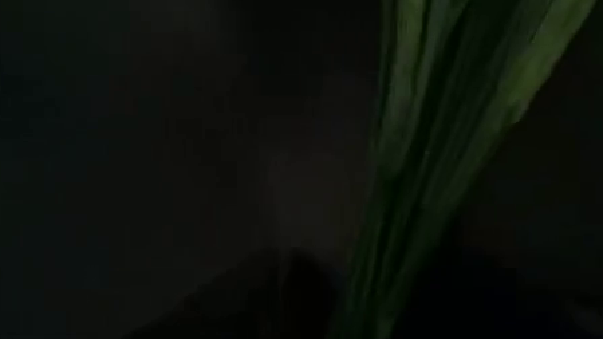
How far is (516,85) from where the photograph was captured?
81mm

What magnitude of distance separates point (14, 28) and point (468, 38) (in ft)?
0.487

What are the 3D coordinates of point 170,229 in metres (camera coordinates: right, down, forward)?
(-0.037, 0.017, 0.125)

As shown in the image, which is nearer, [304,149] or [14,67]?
[304,149]

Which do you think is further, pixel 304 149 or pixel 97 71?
pixel 97 71

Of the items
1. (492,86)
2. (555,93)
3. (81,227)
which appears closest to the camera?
(492,86)

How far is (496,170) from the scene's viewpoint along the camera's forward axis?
105 millimetres

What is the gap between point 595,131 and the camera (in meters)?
0.102

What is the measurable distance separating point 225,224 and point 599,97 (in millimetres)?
101

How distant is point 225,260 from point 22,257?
2.65 inches

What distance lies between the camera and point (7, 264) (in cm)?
13.7

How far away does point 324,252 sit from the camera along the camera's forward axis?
4.41 inches

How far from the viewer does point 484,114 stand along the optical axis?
82mm

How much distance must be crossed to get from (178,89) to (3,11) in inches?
3.01

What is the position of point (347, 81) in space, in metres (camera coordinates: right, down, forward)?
(0.013, -0.024, 0.119)

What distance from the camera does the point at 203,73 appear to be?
131 millimetres

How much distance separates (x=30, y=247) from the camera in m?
0.136

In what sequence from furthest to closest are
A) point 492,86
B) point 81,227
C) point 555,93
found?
point 81,227 → point 555,93 → point 492,86

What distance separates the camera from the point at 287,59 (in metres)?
0.125

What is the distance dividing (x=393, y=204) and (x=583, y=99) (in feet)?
0.190

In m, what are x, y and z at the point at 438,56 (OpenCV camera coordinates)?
(0.028, -0.022, 0.087)

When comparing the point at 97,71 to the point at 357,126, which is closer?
the point at 357,126

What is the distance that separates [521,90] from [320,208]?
0.056 meters
